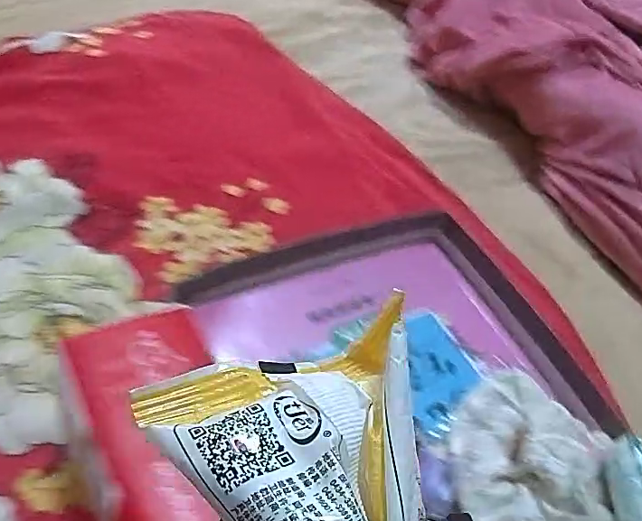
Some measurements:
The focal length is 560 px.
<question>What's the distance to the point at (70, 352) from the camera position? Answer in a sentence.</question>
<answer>The depth is 22.5 centimeters.</answer>
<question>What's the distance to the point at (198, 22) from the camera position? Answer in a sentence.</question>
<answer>The depth is 64.8 centimeters.</answer>
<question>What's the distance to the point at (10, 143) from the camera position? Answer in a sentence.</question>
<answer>The depth is 44.3 centimeters.</answer>
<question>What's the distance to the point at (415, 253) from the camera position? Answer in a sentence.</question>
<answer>The depth is 42.9 centimeters.</answer>
